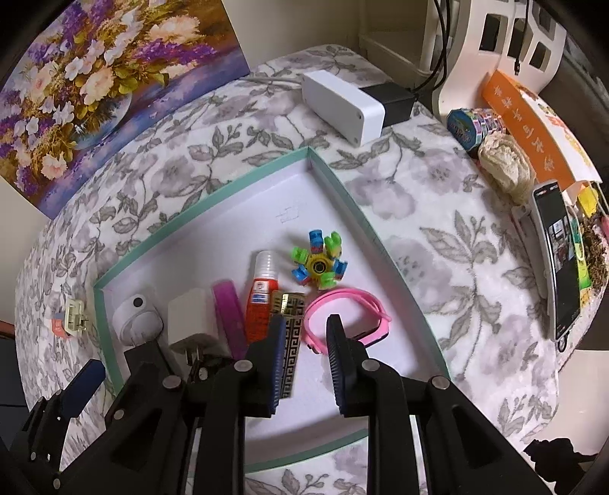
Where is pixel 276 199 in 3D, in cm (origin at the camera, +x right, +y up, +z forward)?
(-2.6, 5.8, 21.4)

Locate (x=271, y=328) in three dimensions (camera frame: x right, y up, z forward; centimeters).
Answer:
(-1.5, -3.1, 10.5)

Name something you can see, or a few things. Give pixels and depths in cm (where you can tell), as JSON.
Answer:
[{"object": "teal-rimmed tray", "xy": [381, 244], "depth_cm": 16.0}, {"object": "blurred gold-patterned block", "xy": [289, 335]}]

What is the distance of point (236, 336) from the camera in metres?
0.174

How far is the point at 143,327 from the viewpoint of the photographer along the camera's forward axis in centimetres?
17.4

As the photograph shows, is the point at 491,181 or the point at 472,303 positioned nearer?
the point at 472,303

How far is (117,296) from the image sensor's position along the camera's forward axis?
214 mm

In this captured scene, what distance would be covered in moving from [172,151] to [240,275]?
0.722 ft

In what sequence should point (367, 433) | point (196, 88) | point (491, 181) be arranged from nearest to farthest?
point (367, 433)
point (491, 181)
point (196, 88)

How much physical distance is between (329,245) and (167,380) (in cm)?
12.1

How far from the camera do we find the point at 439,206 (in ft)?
0.628

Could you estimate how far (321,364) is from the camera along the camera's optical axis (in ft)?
0.554

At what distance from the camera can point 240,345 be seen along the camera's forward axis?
0.171m

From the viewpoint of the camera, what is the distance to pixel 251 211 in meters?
0.213

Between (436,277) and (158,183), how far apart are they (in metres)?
0.332

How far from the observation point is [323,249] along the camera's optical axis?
157 mm

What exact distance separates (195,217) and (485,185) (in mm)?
309

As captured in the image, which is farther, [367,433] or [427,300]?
[427,300]
